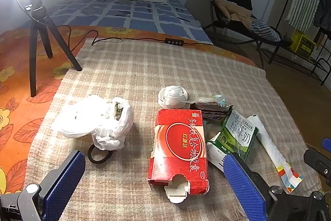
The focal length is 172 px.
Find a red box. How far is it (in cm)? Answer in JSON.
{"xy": [179, 148], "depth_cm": 24.1}
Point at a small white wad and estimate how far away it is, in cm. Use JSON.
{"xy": [172, 95], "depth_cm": 31.3}
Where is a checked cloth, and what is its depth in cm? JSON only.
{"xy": [141, 68], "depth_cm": 41.5}
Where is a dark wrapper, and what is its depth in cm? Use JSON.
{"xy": [210, 108], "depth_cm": 30.0}
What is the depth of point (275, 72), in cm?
140.4
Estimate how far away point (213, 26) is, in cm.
124.1
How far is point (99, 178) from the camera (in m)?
0.219
